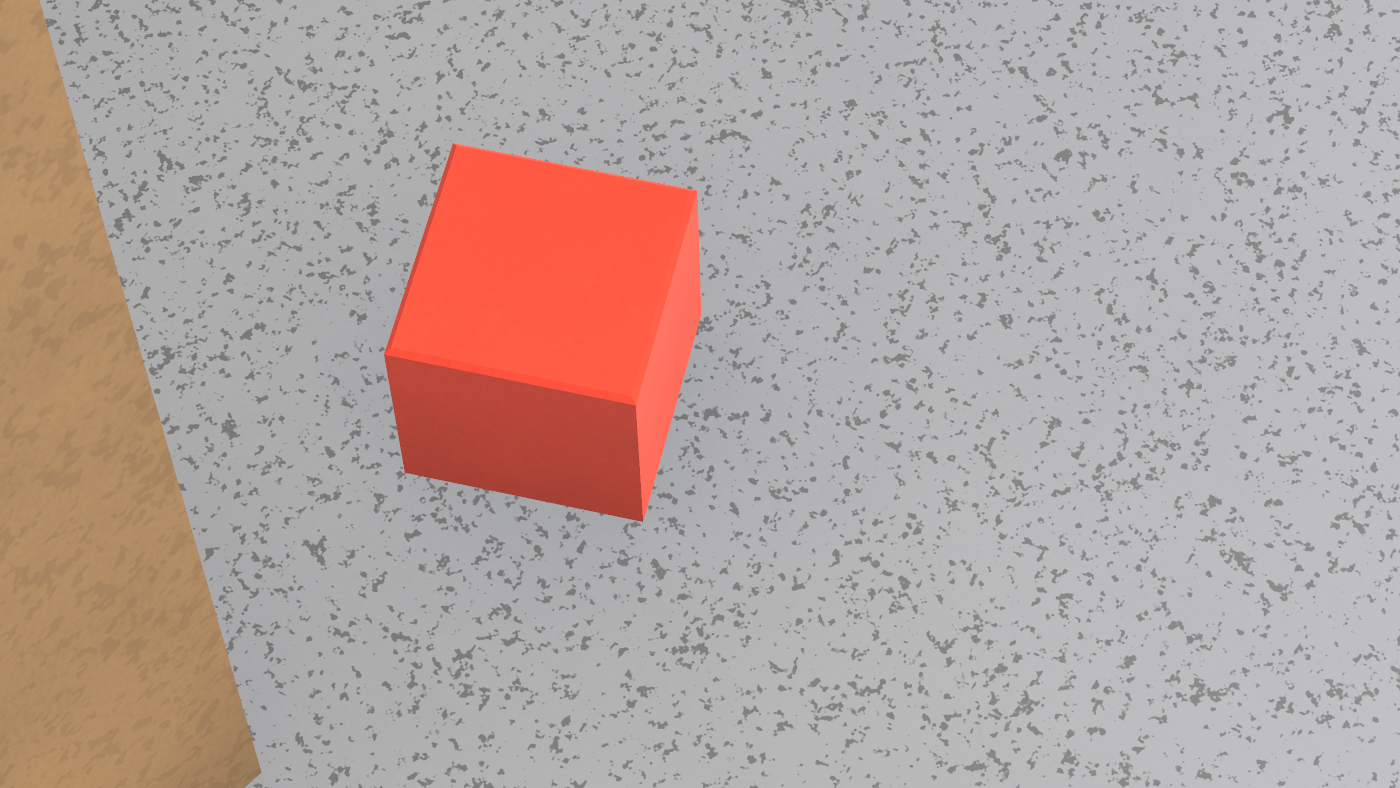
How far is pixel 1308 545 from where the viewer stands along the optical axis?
0.496m

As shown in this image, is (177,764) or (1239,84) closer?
(177,764)

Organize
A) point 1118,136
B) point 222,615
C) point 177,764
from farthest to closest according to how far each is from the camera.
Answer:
point 1118,136, point 222,615, point 177,764

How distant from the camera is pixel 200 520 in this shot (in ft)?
1.643

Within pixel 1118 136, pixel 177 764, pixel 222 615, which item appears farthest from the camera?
pixel 1118 136

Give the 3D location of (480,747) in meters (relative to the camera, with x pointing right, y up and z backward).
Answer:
(-0.028, -0.045, -0.484)

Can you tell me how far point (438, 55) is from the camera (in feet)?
1.763

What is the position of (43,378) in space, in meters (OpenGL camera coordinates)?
(-0.066, 0.002, -0.378)

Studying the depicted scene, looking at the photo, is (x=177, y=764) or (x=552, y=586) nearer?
(x=177, y=764)

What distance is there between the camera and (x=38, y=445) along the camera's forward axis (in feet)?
1.266

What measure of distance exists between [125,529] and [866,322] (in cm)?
13.6

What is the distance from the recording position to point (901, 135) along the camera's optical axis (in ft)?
1.737

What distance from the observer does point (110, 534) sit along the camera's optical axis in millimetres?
410

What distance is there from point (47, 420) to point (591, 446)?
0.370ft

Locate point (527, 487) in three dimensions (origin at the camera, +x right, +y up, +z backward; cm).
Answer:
(-2.3, -1.2, -49.8)

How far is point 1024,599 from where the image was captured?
49.3cm

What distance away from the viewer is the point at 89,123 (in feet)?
1.748

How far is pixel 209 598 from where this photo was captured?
43.9 centimetres

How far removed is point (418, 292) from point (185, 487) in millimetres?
48

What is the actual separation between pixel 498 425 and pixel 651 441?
2.1 centimetres

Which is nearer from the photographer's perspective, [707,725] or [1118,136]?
[707,725]

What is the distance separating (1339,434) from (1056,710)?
57 mm

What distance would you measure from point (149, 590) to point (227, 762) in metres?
0.052
